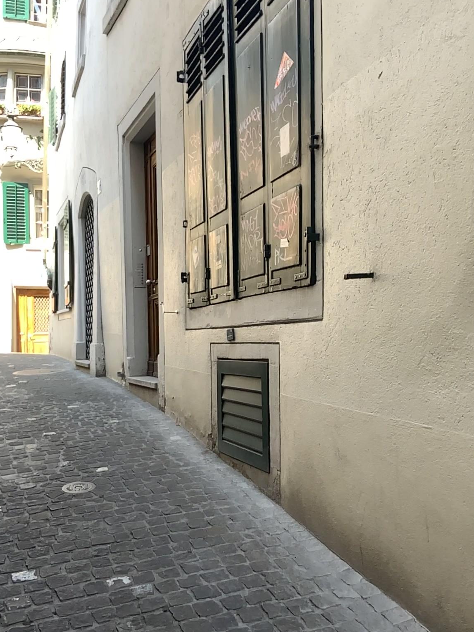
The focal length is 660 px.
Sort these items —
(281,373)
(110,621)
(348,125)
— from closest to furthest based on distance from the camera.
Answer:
(110,621), (348,125), (281,373)

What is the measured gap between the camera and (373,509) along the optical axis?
267cm

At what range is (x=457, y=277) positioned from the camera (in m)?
2.19

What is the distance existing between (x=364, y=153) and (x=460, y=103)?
564 millimetres

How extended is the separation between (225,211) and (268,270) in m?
0.78

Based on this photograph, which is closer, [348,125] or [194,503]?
[348,125]

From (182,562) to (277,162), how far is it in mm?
2037

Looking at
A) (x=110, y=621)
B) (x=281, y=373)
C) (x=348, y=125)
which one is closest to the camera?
(x=110, y=621)

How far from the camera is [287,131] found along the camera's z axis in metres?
3.40

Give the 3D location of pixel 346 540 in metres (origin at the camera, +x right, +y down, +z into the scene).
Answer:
(0.48, 0.98, 2.88)

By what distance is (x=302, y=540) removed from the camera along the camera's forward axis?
308 centimetres

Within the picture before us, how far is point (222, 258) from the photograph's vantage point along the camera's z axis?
4.30 m

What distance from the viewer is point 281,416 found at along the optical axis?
3515 mm

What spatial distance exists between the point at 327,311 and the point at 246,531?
3.73ft

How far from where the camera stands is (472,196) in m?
2.11

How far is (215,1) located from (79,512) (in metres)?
3.35

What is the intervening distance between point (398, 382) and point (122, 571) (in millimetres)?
1401

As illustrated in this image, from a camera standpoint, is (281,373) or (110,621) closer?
(110,621)

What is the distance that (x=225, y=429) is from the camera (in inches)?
168

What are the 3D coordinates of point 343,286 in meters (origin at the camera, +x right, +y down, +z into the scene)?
(0.46, -0.13, 2.87)

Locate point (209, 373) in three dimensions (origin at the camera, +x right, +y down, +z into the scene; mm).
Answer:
(-189, 397, 4593)

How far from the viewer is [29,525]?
3.27 metres
